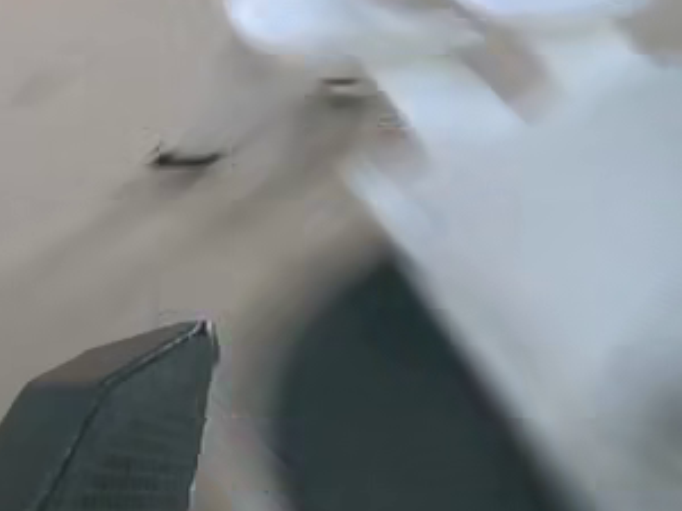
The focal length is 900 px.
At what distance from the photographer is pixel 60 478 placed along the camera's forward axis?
67mm

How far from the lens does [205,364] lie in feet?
0.34

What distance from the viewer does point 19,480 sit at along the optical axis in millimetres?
67

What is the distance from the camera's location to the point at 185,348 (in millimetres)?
97

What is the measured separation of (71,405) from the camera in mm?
75

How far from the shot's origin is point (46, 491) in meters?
0.07

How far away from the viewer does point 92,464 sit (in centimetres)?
7.1

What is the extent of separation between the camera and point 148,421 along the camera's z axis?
8.4 cm
